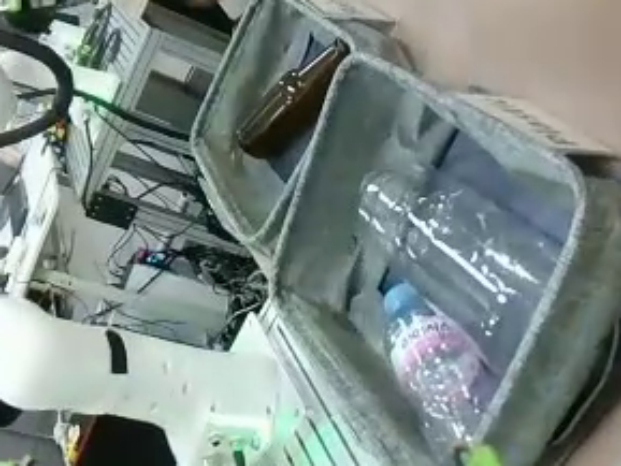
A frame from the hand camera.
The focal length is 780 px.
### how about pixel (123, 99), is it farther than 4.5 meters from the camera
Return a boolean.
false

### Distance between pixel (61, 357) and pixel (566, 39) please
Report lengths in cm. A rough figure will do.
66 centimeters

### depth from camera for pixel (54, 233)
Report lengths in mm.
2481 millimeters

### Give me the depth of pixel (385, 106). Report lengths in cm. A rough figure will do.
63 centimeters

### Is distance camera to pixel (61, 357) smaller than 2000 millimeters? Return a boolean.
true

